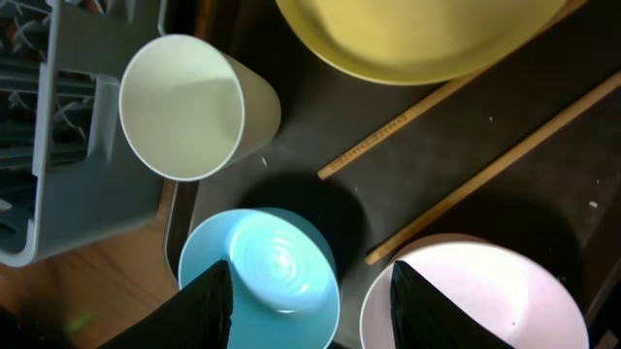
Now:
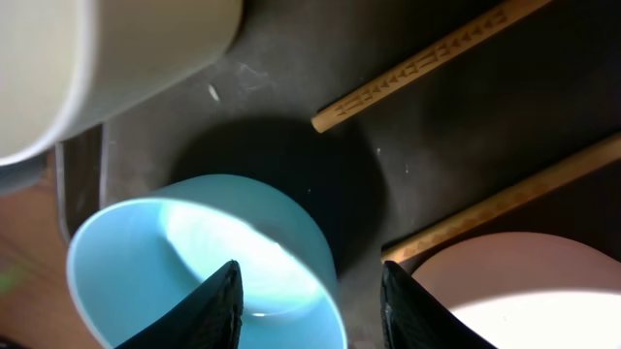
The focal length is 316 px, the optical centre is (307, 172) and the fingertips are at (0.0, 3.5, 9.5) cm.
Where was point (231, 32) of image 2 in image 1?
[276, 129]
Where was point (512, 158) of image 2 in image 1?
[429, 189]
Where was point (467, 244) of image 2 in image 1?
[414, 244]
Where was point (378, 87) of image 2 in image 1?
[351, 153]
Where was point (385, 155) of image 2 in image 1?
[360, 192]
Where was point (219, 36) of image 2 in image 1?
[269, 131]
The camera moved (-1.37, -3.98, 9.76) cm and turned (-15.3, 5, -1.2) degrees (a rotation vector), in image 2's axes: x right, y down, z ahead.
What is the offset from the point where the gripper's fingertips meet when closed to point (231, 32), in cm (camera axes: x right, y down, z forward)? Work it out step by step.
Match in image 1: (276, 129)
Lens distortion: small
Without the rotation = (276, 129) rotated by (15.3, -5, 1.2) degrees = (246, 35)
Parallax in x = 246 - 231 = 15 px
Pixels from centre = 246 - 307 = -61 px
Depth = (focal length · move right - pixels from centre · move ahead) / parallax = (316 · (-1.37) - (-61) · 9.76) / 15 = (-432.92 - (-595.36)) / 15 = 162.44 / 15 = 10.8 cm
Right of the camera = (x - centre x) · depth / focal length = (231 - 307) · 10.8 / 316 = -2.6 cm
Down from the camera = (y - centre y) · depth / focal length = (32 - 172) · 10.8 / 316 = -4.8 cm
From the fingertips = (right, down, depth) - fingertips = (-2.6, -4.8, 10.8) - (0.0, 3.5, 9.5) = (-2.6, -8.3, 1.3) cm
Would the fingertips close on that exact spot? no
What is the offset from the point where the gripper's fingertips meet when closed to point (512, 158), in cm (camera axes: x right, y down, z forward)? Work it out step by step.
Match in image 1: (429, 189)
Lens distortion: small
Without the rotation = (429, 189) rotated by (15.3, -5, 1.2) degrees = (401, 107)
Parallax in x = 401 - 512 = -111 px
Pixels from centre = 401 - 307 = 94 px
Depth = (focal length · move right - pixels from centre · move ahead) / parallax = (316 · (-1.37) - 94 · 9.76) / (-111) = (-432.92 - 917.44) / (-111) = -1350.36 / (-111) = 12.2 cm
Right of the camera = (x - centre x) · depth / focal length = (512 - 307) · 12.2 / 316 = 7.9 cm
Down from the camera = (y - centre y) · depth / focal length = (158 - 172) · 12.2 / 316 = -0.5 cm
From the fingertips = (right, down, depth) - fingertips = (7.9, -0.5, 12.2) - (0.0, 3.5, 9.5) = (7.9, -4.0, 2.7) cm
Would the fingertips close on that exact spot? no
